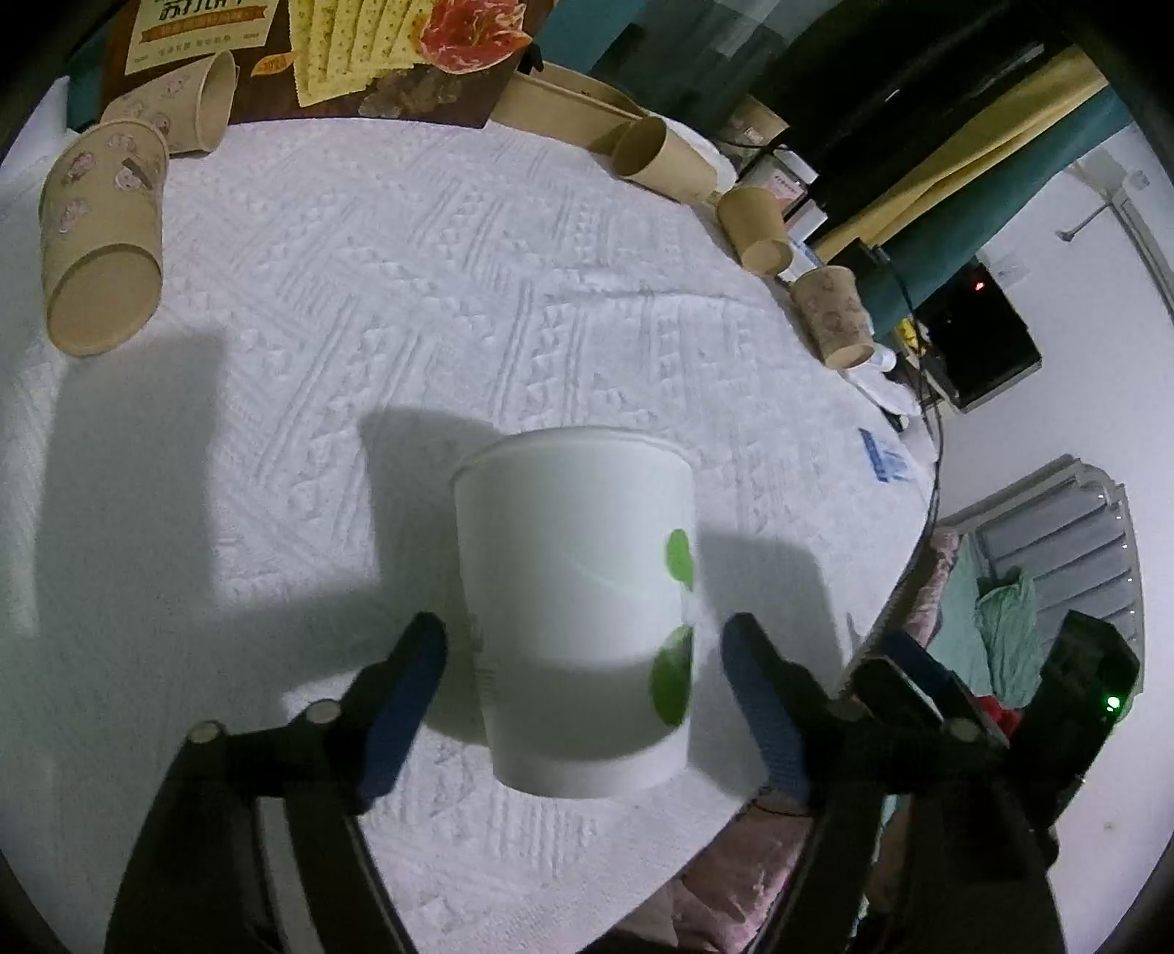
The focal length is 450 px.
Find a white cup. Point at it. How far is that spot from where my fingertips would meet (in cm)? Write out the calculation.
Where the fingertips would meet: at (581, 618), depth ≈ 13.1 cm
White cup: at (577, 525), depth ≈ 9.5 cm
Ahead = object depth − fingertip depth = 9.5 − 13.1 = -3.6 cm
Right of the fingertips ≈ -0.1 cm
Down from the fingertips ≈ -3.0 cm
Straight-line distance = √(ahead² + right² + down²) = √((-3.6)² + (-0.1)² + (-3.0)²) = 4.7 cm
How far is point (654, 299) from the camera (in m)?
0.270
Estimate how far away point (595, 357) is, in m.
0.220
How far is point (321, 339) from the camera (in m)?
0.148
